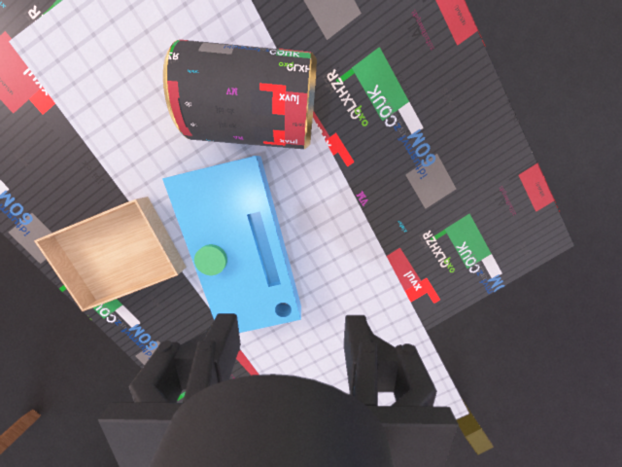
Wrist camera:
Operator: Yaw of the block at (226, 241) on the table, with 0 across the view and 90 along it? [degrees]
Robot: 77
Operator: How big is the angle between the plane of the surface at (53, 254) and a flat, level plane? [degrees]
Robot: 90
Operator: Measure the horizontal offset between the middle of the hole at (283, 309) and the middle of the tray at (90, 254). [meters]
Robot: 0.190
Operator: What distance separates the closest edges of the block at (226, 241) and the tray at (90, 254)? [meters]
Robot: 0.023
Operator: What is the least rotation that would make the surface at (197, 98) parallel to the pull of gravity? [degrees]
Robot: 75
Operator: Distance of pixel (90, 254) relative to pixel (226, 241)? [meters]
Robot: 0.162
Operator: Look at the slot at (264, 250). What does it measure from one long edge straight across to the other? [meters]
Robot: 0.014
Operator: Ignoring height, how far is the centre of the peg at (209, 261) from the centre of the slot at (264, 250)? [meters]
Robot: 0.054
